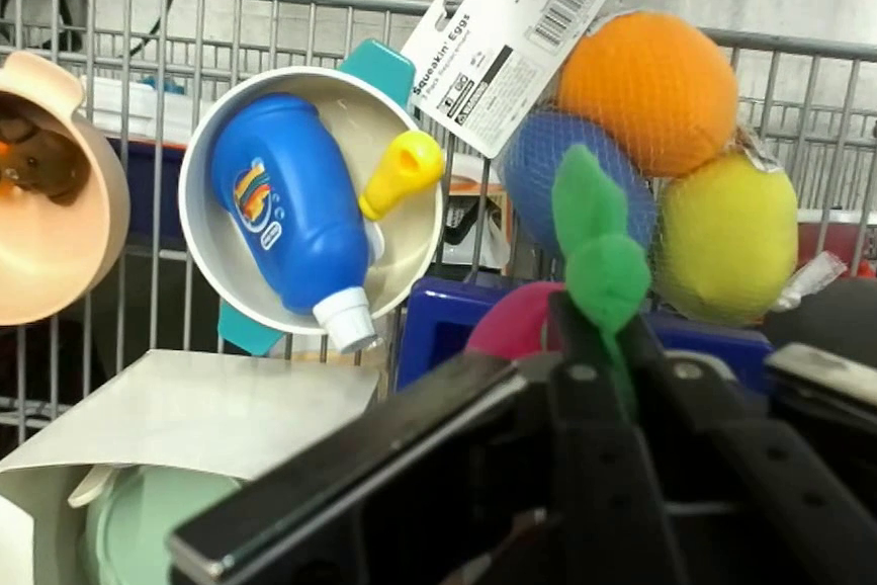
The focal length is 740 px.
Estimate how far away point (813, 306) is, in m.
0.356
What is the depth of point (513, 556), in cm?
8.6
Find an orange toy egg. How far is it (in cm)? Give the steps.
Position in the image: (646, 80)
Edge pixels: (587, 35), (724, 144)
Apparent span = √((724 - 587)² + (144 - 35)²) = 175 px
True span ≈ 8.0 cm
Distance = focal length × true span / apparent span = 740 × 8.0 / 175 = 33.8 cm
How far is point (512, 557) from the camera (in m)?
0.086
